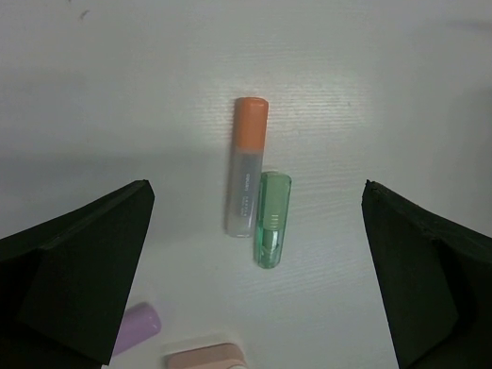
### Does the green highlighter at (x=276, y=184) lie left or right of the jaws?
The green highlighter at (x=276, y=184)? right.

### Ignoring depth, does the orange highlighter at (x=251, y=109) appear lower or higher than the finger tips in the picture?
The orange highlighter at (x=251, y=109) is higher in the picture.

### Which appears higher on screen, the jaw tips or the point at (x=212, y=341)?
In the camera image, the jaw tips appear higher than the point at (x=212, y=341).

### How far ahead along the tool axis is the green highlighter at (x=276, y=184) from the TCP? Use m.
0.095 m in the pointing direction.

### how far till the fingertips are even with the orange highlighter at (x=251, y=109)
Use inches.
The orange highlighter at (x=251, y=109) is 5.2 in ahead.

